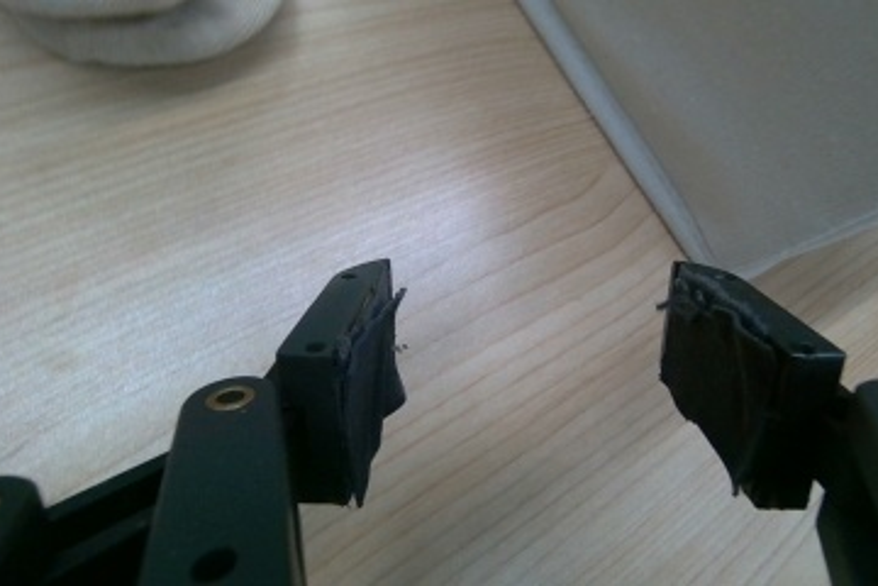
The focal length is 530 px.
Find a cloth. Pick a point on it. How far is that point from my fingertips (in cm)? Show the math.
Where the fingertips would meet: at (525, 302), depth ≈ 11.2 cm
Cloth: at (145, 28), depth ≈ 12.5 cm
Forward = object depth − fingertip depth = 12.5 − 11.2 = 1.3 cm
Right of the fingertips ≈ -8.9 cm
Down from the fingertips ≈ -6.5 cm
Total distance = √(forward² + right² + down²) = √(1.3² + (-8.9)² + (-6.5)²) = 11.1 cm
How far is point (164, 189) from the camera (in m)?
0.132
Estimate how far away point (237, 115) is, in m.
0.142
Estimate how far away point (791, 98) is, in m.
0.115
